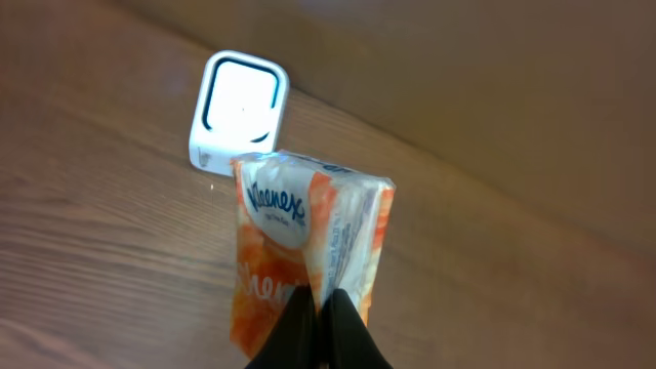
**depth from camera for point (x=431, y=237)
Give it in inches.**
17.6 in.

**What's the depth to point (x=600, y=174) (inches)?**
16.2 in.

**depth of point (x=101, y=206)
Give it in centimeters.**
36.2 cm.

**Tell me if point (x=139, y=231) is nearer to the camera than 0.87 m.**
Yes.

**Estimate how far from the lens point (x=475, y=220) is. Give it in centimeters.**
47.1 cm.

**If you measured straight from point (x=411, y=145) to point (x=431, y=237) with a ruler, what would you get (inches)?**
5.3 in.

